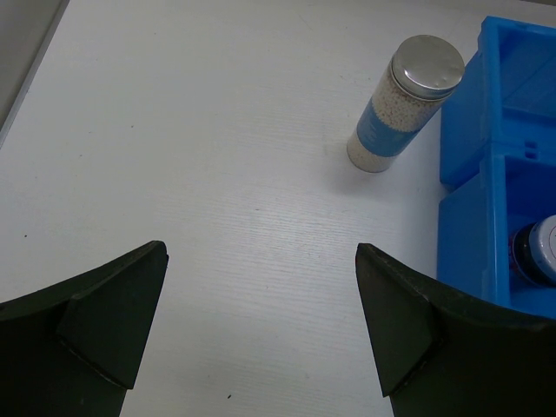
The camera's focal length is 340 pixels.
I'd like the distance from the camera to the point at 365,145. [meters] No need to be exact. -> About 0.37 meters
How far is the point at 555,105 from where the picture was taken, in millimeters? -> About 424 millimeters
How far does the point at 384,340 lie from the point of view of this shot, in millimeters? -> About 111 millimeters
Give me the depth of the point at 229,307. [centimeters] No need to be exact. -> About 35 centimeters
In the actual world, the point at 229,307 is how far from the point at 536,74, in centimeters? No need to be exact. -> About 43 centimeters
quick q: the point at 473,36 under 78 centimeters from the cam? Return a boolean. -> True
